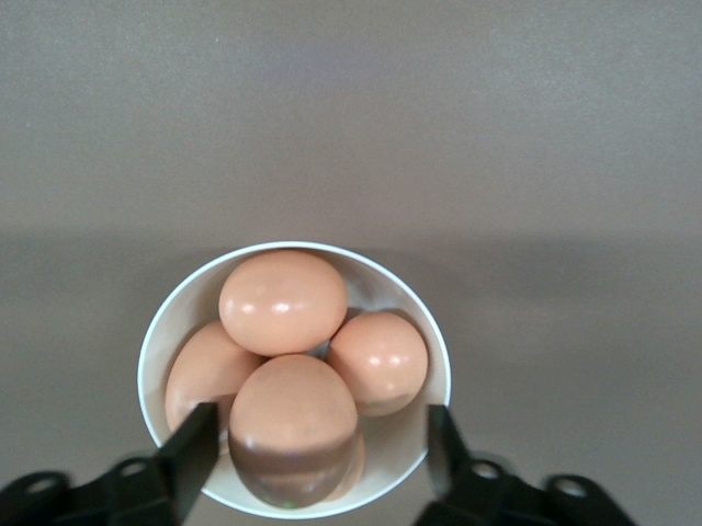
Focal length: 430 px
- the bowl at column 396, row 437 relative to the jaws, all three axes please
Reply in plain English.
- 1.1 in right, 0.5 in down and 0.4 in forward in the gripper frame.
- What planar nudge makes the fingers point straight at the brown egg at column 378, row 356? Reply in plain English.
- 0.8 in right and 1.0 in up in the gripper frame.
